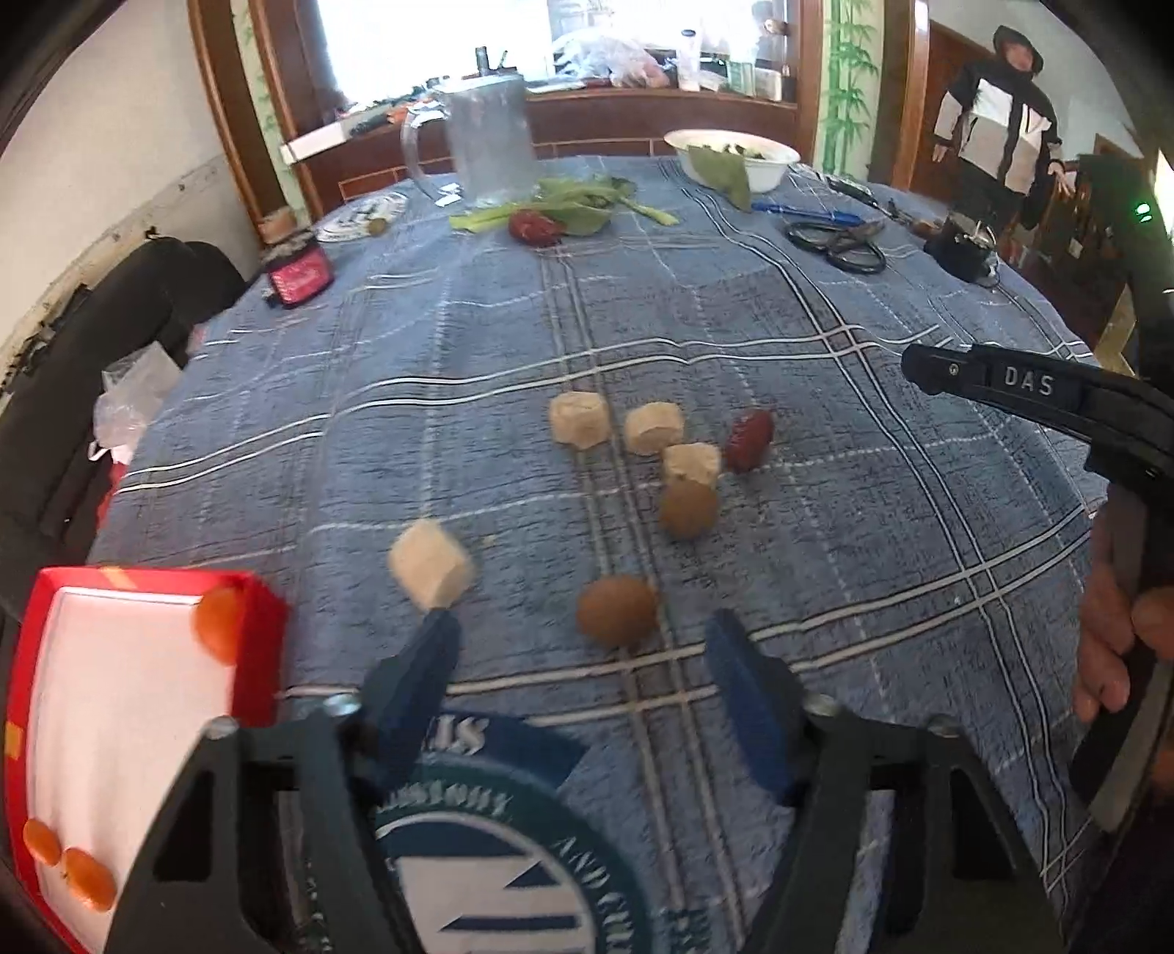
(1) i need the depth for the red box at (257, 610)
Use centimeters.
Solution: 13.6
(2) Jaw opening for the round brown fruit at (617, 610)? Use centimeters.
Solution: 2.6
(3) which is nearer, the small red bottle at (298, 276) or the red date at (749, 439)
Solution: red date
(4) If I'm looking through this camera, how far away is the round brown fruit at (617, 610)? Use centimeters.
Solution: 13.5
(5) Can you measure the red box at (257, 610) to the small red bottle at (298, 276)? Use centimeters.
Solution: 30.9
